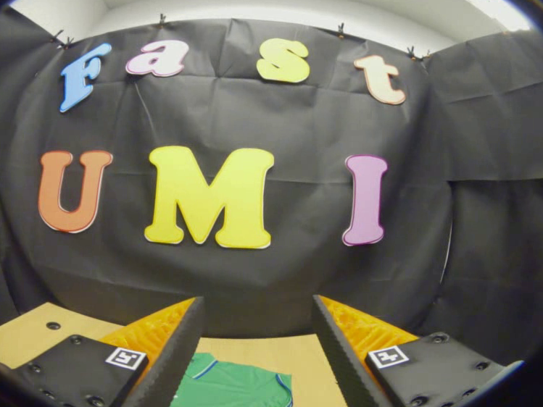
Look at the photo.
**What's the depth of the counter @ x=312, y=368 in this frame?**
46.8 cm

**Give the depth of point x=279, y=366 relative to the camera.**
47.9 cm

**For this image, determine the depth of point x=249, y=303.**
62.7 cm

**From this vantage point, how far off is point x=308, y=334?**
66.7 cm

**Estimate how far the counter @ x=312, y=368 lies from point x=279, y=366 in the physical scene.**
9.1 cm

**I want the one farther from the camera, point x=367, y=60 or point x=94, y=174.**
Point x=367, y=60

**Depth to point x=157, y=142, please.**
62.6 cm

